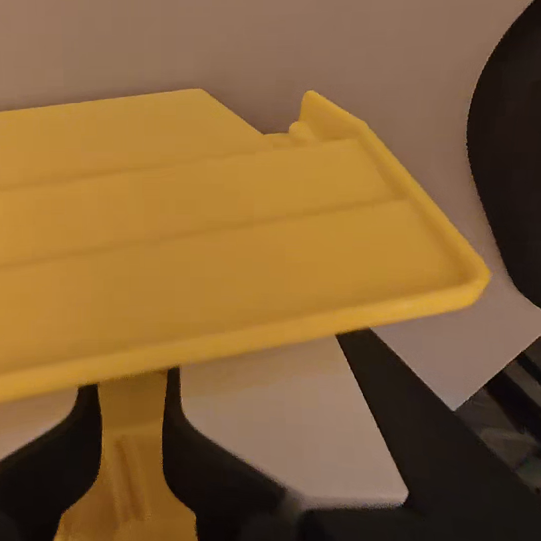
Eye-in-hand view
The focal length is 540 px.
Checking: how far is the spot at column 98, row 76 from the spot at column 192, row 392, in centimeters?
That's roughly 9.9 cm.

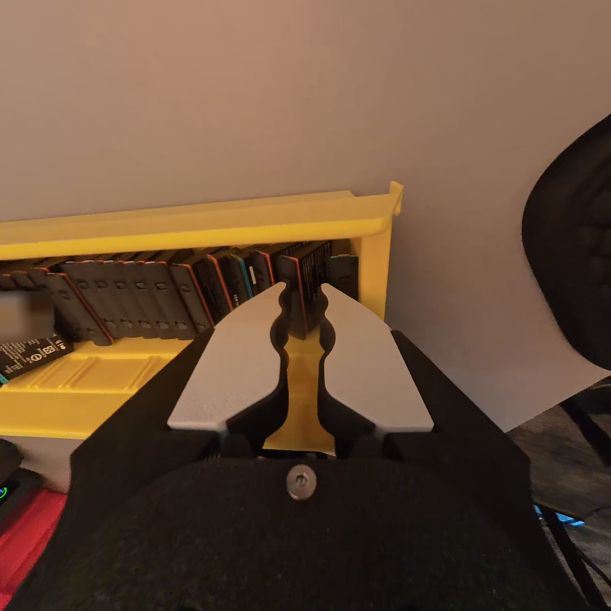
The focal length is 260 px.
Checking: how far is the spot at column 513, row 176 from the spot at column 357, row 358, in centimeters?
That's roughly 14.0 cm.

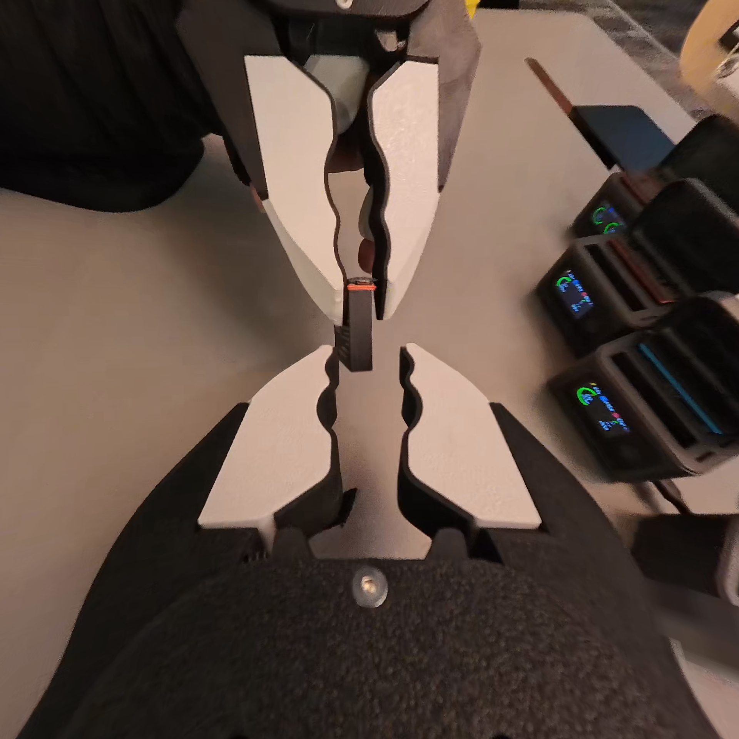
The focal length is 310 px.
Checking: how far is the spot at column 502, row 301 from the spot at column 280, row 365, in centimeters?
That's roughly 17.8 cm.

